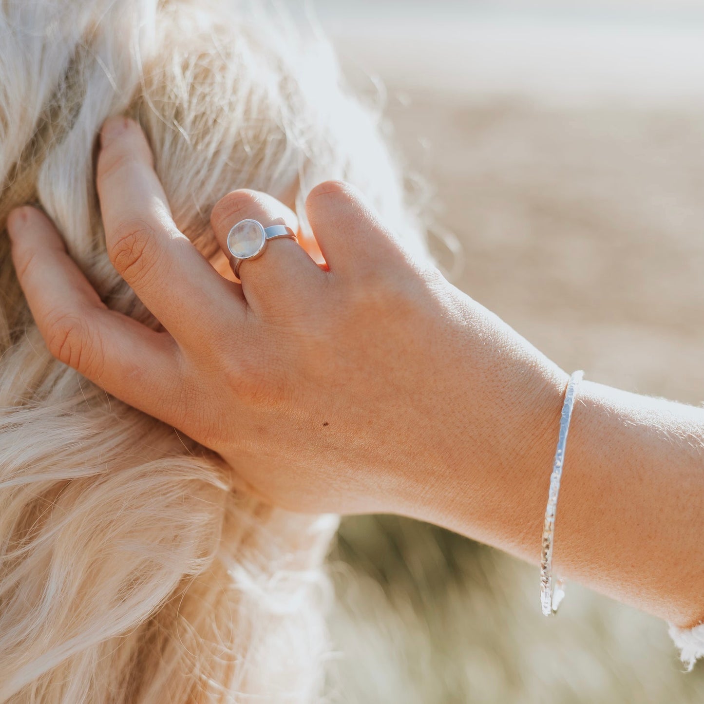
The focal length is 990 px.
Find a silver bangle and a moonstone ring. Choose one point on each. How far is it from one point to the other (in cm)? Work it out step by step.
Silver bangle: pixel (553, 506), depth ≈ 26.5 cm
Moonstone ring: pixel (253, 240), depth ≈ 26.9 cm
Difference in the image plane ≈ 10.8 cm
Depth difference = 26.9 - 26.5 = 0.4 cm
Total distance = sqrt(difference in the image plane^2 + depth difference^2) = sqrt(10.8^2 + 0.4^2) = 10.8 cm
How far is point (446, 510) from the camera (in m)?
0.28
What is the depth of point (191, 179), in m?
0.30
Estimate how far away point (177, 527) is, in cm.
28.2
